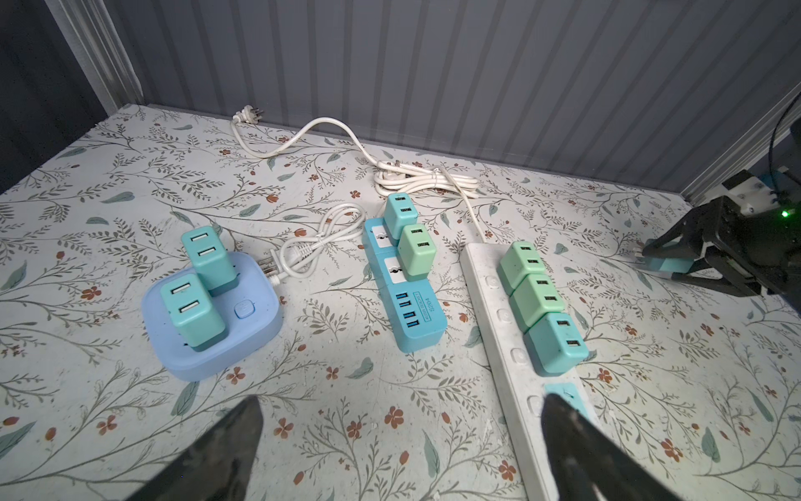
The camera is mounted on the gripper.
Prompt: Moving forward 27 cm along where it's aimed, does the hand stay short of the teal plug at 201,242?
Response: No.

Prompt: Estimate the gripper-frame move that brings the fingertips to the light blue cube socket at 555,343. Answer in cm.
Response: 13.8 cm right, 9.2 cm down, 12.5 cm forward.

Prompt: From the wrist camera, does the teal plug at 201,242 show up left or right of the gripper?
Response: Left.

